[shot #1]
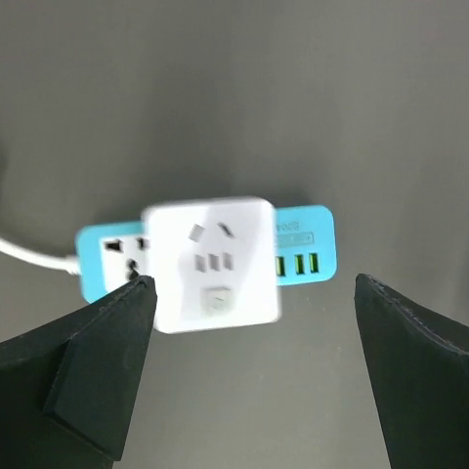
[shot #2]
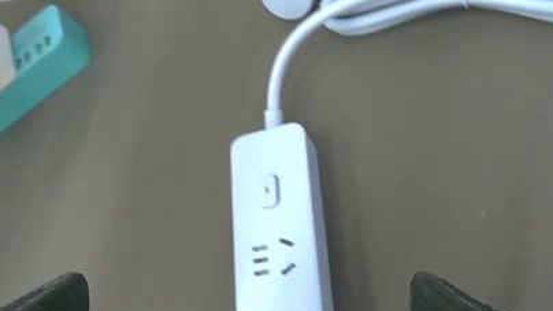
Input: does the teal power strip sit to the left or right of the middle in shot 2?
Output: Left
